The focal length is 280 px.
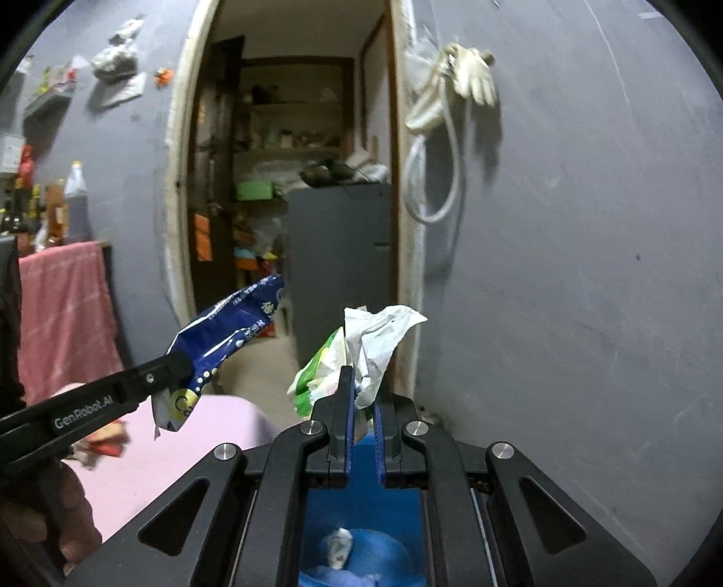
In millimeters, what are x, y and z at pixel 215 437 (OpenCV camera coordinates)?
(-175, 168, 278)

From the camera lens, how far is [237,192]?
64.04 inches

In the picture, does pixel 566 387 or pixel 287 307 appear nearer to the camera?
pixel 566 387

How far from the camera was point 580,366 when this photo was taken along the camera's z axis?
0.39 m

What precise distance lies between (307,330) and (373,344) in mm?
1131

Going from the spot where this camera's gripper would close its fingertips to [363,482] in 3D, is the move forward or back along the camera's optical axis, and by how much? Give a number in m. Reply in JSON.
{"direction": "forward", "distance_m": 0.268}

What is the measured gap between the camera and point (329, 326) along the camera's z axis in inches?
48.70

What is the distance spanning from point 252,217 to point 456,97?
1.56 meters

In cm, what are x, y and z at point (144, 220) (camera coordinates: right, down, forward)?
(-61.9, -23.2, 60.2)

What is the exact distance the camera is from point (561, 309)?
1.444ft

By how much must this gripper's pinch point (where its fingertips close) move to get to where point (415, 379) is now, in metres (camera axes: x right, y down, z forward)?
(0.206, 0.250, 0.843)

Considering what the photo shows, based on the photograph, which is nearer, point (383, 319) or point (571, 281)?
point (383, 319)

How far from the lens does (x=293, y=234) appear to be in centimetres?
108.6

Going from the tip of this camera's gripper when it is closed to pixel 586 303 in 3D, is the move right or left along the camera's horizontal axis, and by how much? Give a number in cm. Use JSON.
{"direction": "right", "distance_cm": 41.1}

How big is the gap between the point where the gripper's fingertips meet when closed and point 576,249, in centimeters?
49.5

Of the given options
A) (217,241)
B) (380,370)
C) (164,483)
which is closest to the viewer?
(380,370)

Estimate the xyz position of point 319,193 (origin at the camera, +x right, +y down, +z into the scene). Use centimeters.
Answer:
(-16.1, -43.7, 107.2)

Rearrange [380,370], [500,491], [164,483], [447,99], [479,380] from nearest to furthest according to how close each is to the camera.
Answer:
[500,491] < [380,370] < [164,483] < [447,99] < [479,380]

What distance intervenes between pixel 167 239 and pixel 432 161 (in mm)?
811

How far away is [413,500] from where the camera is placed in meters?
0.36

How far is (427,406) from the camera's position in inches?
39.70

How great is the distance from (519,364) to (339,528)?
0.54 metres

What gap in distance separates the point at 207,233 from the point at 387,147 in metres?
1.10

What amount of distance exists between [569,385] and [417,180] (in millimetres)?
672

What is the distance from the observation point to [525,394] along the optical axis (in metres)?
0.54

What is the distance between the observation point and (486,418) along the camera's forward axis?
2.238ft

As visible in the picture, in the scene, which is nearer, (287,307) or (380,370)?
(380,370)
